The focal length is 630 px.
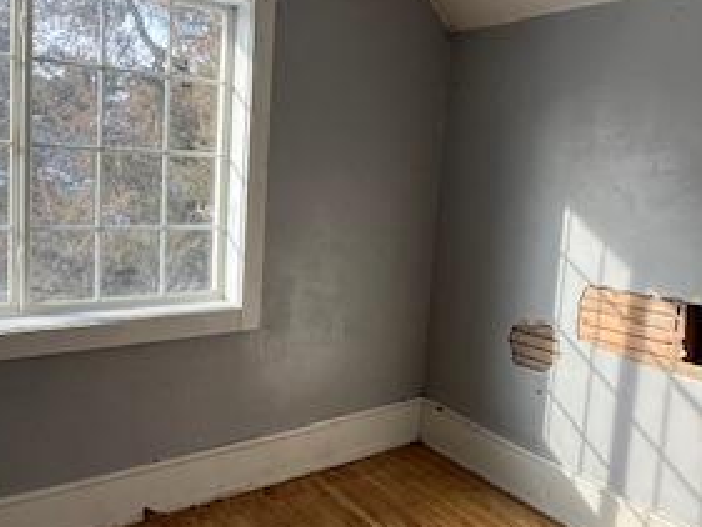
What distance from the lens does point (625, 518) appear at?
2.41m

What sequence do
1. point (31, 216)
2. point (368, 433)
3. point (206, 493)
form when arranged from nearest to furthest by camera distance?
1. point (31, 216)
2. point (206, 493)
3. point (368, 433)

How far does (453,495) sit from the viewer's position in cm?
281

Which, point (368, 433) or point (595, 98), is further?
point (368, 433)

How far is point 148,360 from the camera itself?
7.98ft

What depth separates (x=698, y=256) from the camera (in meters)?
2.15

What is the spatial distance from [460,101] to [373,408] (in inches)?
61.3

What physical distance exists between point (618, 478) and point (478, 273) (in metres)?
1.04

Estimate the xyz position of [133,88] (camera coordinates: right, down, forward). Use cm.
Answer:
(-80, -66, 233)

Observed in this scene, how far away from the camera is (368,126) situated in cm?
282

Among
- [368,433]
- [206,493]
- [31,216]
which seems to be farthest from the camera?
[368,433]

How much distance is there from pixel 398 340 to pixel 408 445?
21.7 inches

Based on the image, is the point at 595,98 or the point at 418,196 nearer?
the point at 595,98

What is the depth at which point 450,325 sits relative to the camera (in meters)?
3.14

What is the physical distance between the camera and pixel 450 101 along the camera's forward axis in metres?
3.05

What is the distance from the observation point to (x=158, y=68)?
2.38 m

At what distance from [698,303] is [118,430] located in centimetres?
212

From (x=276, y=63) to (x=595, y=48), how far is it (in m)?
1.27

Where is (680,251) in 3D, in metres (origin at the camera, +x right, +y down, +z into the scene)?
(1.17, -0.05, 2.20)

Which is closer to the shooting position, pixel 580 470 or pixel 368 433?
pixel 580 470

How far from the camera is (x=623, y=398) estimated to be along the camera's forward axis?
2.41 meters

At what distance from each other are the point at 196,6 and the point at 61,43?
53cm

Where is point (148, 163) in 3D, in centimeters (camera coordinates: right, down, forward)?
(-77, -39, 242)
